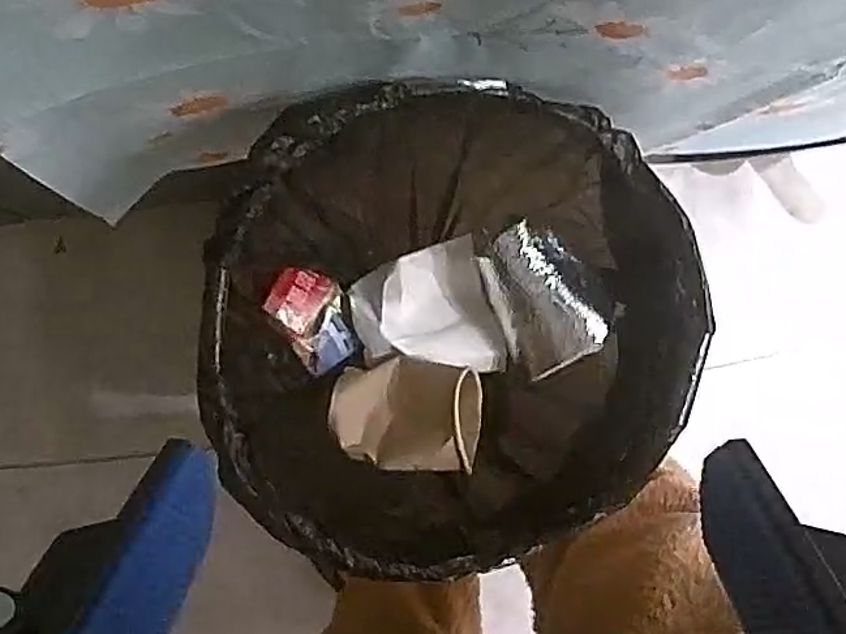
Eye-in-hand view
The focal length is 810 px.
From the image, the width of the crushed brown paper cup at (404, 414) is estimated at eighty-five millimetres.
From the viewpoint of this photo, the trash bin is four hundred thirty millimetres away.
